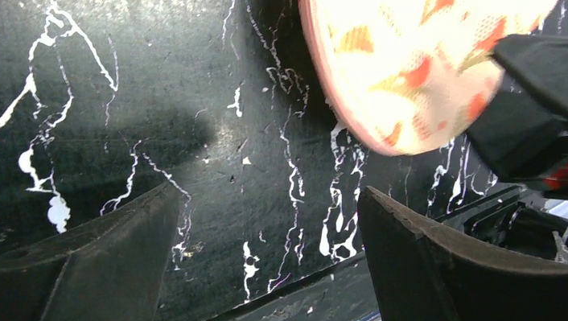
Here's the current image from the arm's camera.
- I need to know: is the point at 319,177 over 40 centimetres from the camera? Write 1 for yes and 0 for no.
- 0
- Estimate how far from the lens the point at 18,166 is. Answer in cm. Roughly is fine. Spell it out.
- Fourteen centimetres.
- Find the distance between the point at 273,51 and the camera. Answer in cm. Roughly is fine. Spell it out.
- Twenty centimetres.
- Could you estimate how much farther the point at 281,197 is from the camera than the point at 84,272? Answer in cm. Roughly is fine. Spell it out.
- Fifteen centimetres.
